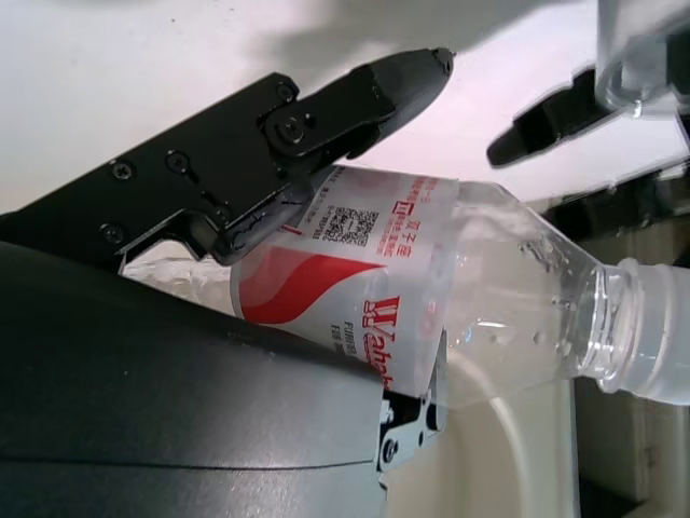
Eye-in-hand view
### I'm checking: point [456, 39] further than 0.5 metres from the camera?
No.

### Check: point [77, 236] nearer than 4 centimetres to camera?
No.

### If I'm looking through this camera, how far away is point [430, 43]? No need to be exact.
The depth is 24 centimetres.

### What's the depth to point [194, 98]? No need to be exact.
The camera is 29 centimetres from point [194, 98].

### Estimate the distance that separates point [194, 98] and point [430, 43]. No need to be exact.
About 16 centimetres, straight-line.

